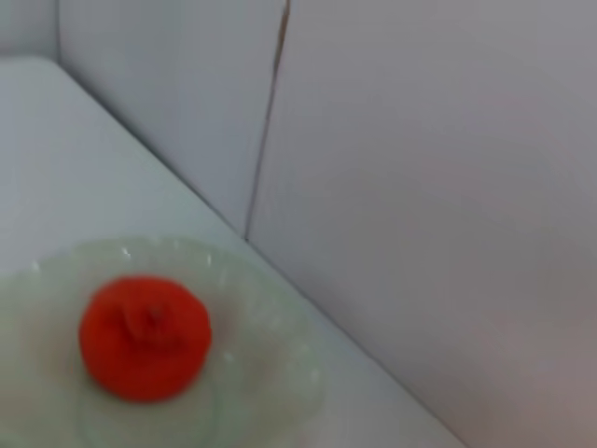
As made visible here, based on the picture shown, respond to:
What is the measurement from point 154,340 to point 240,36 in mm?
232

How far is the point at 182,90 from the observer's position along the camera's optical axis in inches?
20.26

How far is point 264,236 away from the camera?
1.624 ft

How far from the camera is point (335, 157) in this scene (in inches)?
15.68

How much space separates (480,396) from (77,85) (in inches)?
20.48

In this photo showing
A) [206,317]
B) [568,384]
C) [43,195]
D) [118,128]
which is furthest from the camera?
[118,128]

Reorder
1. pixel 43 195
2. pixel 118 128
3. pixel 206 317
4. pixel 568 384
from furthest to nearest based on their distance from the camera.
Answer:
1. pixel 118 128
2. pixel 43 195
3. pixel 206 317
4. pixel 568 384

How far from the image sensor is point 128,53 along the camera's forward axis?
563 mm

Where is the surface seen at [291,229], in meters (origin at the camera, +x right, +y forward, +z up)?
(-0.011, 0.464, -0.004)

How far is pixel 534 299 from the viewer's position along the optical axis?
1.056 ft

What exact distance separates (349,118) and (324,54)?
44mm

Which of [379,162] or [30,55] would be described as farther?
[30,55]

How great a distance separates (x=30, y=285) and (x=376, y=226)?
255 mm

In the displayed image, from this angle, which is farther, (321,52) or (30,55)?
(30,55)

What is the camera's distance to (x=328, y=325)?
0.46m

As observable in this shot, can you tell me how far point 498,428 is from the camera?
37.7 centimetres

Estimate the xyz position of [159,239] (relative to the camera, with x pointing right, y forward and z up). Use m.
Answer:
(-0.110, 0.430, -0.011)

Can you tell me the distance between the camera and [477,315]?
35.6cm

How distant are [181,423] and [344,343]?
141 millimetres

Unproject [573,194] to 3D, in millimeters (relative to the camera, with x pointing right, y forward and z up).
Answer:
(134, 285, 15)

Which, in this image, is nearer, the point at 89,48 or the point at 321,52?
the point at 321,52

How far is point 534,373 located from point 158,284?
243 mm

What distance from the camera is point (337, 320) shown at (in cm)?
46.0
